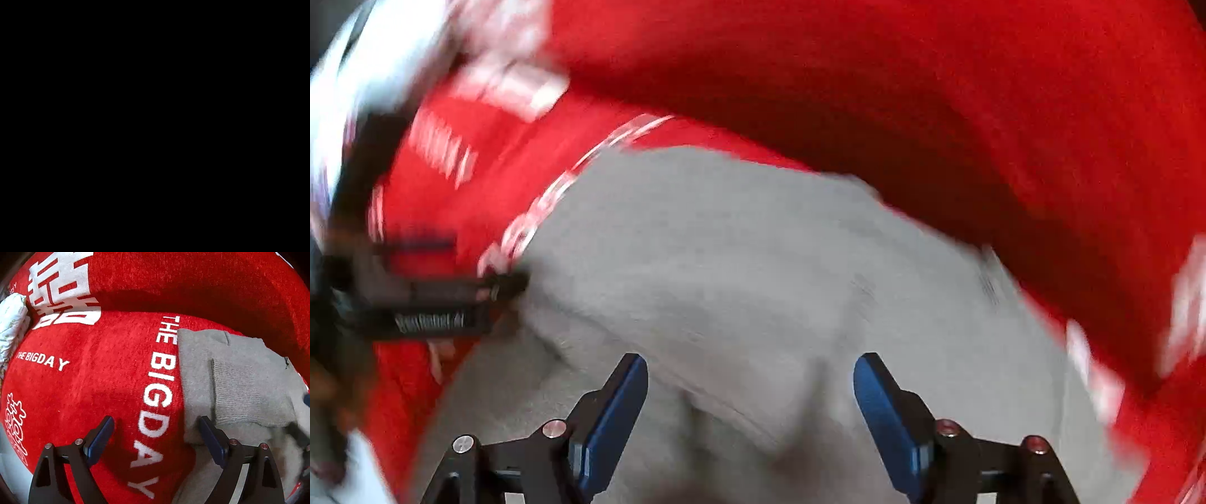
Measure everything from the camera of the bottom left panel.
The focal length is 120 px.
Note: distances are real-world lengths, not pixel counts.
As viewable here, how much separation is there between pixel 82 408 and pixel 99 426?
8.3cm

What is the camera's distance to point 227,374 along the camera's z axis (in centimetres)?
13.9

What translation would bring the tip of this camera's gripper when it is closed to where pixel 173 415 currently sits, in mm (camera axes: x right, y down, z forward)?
(21, 2, 5)

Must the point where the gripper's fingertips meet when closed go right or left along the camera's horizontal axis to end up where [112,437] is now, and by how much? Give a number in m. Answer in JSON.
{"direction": "left", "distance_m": 0.053}

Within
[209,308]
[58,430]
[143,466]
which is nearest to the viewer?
[143,466]

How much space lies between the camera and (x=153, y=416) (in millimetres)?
136

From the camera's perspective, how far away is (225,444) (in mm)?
67

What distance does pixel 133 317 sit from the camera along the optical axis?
0.227m

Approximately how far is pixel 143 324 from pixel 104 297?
0.421 ft

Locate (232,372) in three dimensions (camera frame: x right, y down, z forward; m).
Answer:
(0.104, -0.016, 0.141)

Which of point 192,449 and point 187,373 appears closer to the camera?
point 192,449

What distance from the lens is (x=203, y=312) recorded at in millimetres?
194

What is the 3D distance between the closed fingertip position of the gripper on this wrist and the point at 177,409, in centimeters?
2.7

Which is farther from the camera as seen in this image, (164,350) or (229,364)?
(164,350)

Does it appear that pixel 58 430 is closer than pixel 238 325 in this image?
Yes

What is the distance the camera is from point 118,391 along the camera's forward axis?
0.504 feet

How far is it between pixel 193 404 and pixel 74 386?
0.189 meters

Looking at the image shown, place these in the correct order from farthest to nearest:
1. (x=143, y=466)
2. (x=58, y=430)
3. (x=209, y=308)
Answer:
(x=209, y=308), (x=58, y=430), (x=143, y=466)

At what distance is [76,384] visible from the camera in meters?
0.172

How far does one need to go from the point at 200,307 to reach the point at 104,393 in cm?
22.8

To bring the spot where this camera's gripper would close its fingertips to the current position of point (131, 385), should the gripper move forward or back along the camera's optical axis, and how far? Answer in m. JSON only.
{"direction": "forward", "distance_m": 0.025}

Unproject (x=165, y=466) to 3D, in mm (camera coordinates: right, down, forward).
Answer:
(10, 93, 112)

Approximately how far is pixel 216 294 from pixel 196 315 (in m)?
0.069

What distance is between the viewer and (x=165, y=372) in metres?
0.160

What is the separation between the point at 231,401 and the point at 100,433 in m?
0.142

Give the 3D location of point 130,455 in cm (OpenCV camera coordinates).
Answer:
(-3.0, 8.3, 11.9)

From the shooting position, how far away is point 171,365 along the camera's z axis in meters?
0.164
